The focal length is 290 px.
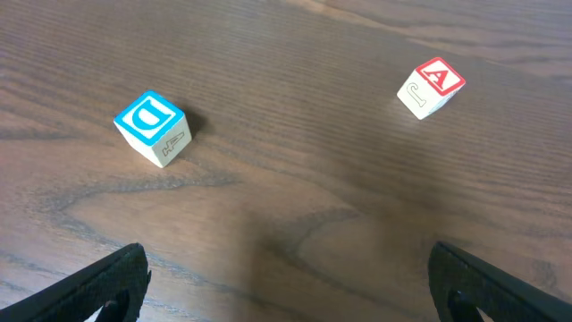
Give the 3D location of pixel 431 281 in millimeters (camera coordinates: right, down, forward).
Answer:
(47, 39, 92)

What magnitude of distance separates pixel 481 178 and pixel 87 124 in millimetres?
281

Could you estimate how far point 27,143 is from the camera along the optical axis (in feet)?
0.600

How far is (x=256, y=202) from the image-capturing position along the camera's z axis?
18.4cm

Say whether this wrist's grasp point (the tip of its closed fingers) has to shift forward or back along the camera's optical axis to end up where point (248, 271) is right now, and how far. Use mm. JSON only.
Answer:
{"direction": "forward", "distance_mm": 71}

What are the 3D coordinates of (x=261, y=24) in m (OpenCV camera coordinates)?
(-0.019, -0.119, 0.254)

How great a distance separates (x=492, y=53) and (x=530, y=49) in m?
0.047

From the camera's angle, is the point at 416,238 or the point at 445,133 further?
the point at 445,133

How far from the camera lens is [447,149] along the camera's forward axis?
0.722 feet

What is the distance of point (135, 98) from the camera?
8.12 inches

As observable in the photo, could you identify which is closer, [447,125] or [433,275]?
[433,275]

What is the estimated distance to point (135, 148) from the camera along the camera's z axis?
7.27 inches

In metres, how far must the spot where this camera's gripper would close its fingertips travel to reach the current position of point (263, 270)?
0.079

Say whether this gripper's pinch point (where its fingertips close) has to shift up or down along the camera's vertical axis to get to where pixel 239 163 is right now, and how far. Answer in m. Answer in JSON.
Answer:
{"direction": "up", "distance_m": 0.033}

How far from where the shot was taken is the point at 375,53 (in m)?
0.256

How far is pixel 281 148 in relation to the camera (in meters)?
0.203

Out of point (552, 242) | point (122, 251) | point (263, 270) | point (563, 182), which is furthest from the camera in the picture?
point (563, 182)

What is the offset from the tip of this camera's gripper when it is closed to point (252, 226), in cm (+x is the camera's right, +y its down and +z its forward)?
(-1.9, 0.6, 8.2)

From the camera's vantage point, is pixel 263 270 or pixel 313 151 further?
pixel 313 151

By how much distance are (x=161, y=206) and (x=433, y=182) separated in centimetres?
18.5

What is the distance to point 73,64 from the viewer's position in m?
0.213

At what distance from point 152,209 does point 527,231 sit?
250mm

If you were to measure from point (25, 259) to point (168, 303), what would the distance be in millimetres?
81

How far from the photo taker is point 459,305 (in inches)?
3.03

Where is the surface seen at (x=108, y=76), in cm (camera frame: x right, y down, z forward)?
(-12.9, -6.1, 21.2)

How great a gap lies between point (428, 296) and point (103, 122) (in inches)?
9.27

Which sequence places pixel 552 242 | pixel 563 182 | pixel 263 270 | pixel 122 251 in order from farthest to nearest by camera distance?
pixel 563 182 → pixel 552 242 → pixel 263 270 → pixel 122 251
